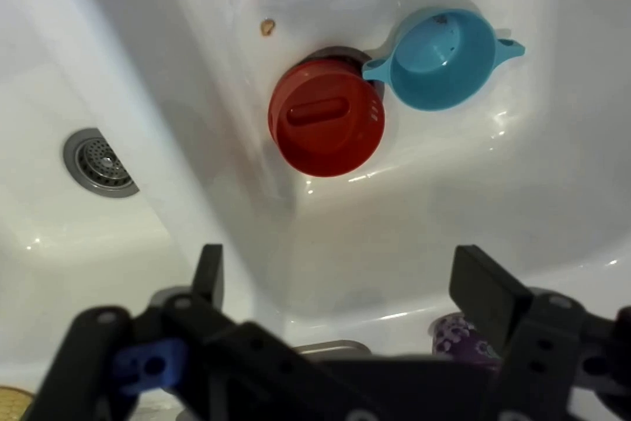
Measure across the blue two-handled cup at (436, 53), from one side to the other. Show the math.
Actual size ~ 9.2 cm
Edges: (414, 25), (470, 96)
Size in pixels = sqrt((470 - 414)**2 + (96 - 25)**2) = 90 px
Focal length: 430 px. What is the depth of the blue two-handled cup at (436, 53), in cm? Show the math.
Depth = focal length * actual size / size in pixels = 430 * 9.2 / 90 = 44.0 cm
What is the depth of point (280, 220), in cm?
56.6
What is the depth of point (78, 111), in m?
0.529
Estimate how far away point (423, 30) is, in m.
0.434
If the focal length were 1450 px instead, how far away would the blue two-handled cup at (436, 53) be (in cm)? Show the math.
Depth = focal length * actual size / size in pixels = 1450 * 9.2 / 90 = 148.2 cm
